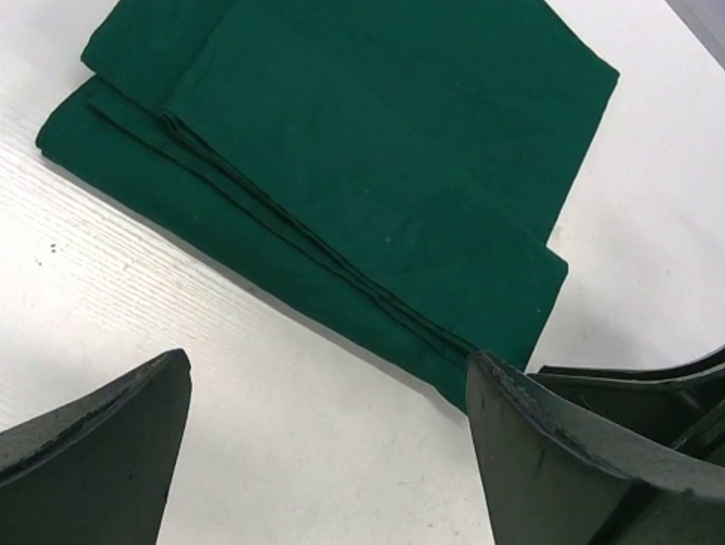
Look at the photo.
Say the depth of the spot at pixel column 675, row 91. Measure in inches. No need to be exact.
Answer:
22
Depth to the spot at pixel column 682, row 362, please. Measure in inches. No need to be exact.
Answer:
21
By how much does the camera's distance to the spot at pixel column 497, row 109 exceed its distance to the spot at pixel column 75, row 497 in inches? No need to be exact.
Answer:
14
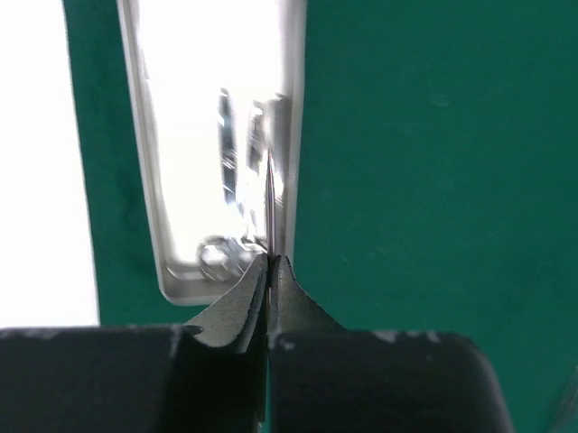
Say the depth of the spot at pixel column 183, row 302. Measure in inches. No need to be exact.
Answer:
10
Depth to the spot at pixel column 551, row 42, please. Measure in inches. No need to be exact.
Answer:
9
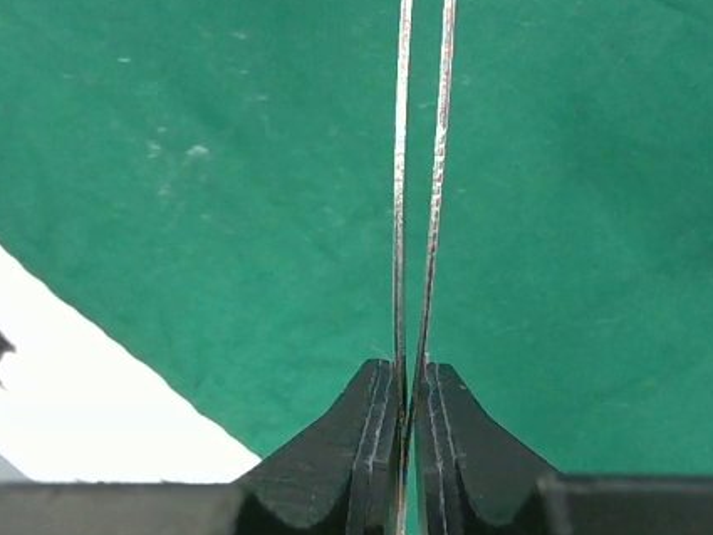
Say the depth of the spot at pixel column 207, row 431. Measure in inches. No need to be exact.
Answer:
14
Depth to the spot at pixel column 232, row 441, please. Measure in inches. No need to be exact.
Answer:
14
